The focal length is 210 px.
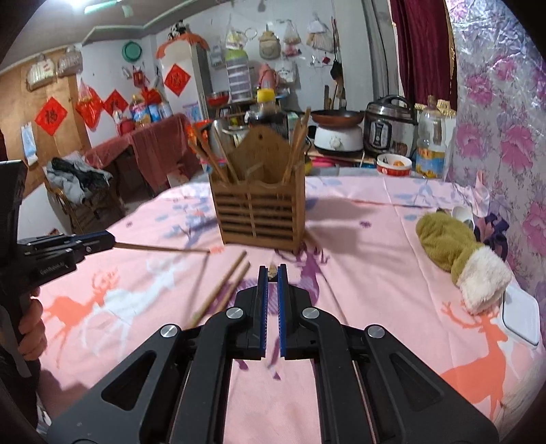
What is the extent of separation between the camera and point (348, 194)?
0.498 meters

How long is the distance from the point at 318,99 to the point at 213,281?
2.389 m

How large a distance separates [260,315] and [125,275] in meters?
0.353

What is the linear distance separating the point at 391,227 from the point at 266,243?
0.789ft

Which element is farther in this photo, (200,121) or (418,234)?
(200,121)

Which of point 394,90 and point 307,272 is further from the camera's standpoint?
point 394,90

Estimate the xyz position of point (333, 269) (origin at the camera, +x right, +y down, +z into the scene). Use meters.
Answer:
(0.085, 0.073, 0.284)

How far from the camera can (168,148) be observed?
5.840 feet

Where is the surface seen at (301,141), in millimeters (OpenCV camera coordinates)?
(34, -94, 241)

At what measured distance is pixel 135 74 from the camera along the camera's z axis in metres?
1.930

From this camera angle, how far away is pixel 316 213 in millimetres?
437

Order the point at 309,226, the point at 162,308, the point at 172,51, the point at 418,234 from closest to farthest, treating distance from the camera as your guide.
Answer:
1. the point at 162,308
2. the point at 418,234
3. the point at 309,226
4. the point at 172,51

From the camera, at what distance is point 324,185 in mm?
556

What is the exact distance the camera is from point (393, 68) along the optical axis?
1.470 metres

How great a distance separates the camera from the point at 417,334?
0.168m

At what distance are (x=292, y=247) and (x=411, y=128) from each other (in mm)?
782

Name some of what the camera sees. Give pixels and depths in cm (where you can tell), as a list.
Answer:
- chopstick [164, 249]
- white lidded box [519, 318]
- brown wooden utensil holder [259, 212]: 32.7 cm
- olive plush mitten [454, 249]

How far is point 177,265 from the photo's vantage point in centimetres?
32.9
